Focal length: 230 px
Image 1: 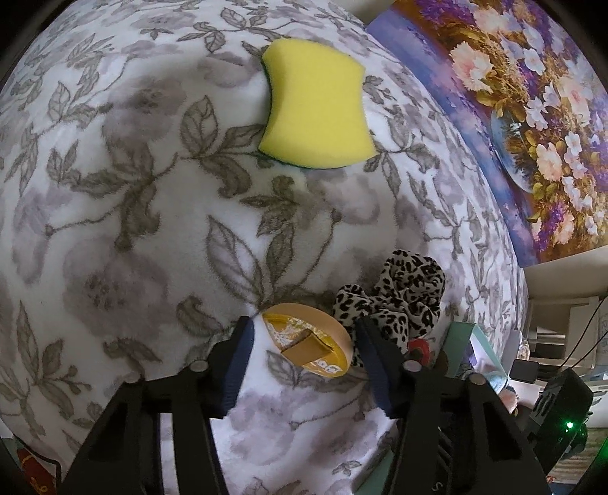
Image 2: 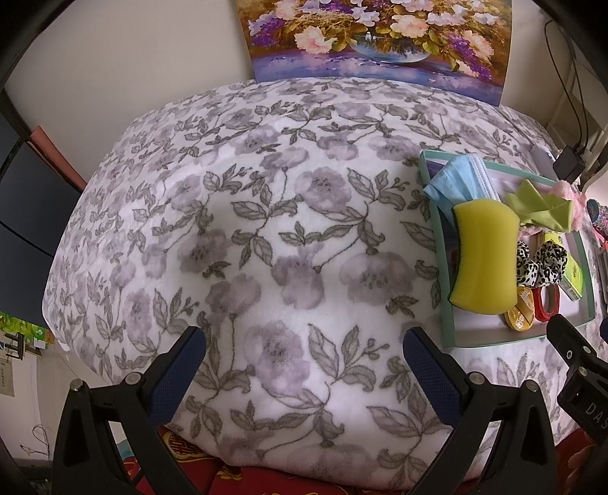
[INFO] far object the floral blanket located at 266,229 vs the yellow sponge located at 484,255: floral blanket
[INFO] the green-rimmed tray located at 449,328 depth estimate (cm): 17.6
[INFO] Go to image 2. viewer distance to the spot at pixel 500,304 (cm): 13.4
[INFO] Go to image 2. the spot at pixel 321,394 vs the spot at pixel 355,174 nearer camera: spot at pixel 321,394
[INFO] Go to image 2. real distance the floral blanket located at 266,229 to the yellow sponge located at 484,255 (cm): 22.6
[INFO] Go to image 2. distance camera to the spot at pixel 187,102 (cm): 47.4
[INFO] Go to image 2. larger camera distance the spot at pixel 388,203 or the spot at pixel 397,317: spot at pixel 388,203
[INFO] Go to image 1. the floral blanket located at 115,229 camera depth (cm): 10.0
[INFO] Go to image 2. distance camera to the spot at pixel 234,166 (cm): 31.9
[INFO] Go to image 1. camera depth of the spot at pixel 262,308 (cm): 13.5
